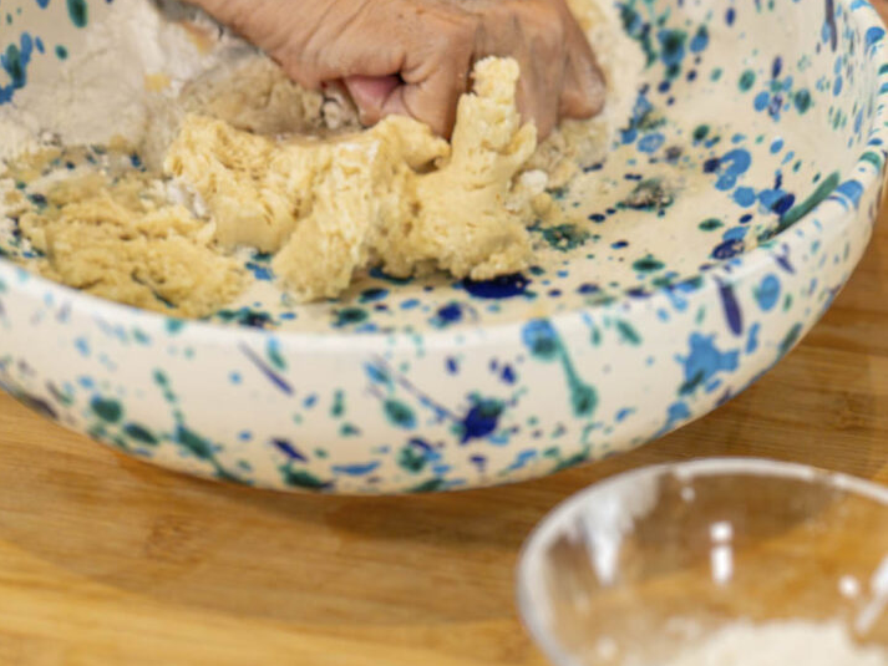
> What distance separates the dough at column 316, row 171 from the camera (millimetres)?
681 mm
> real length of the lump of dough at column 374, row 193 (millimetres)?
126 mm
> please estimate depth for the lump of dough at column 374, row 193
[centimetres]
66.9 cm
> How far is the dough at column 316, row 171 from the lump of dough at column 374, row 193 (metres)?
0.025 m
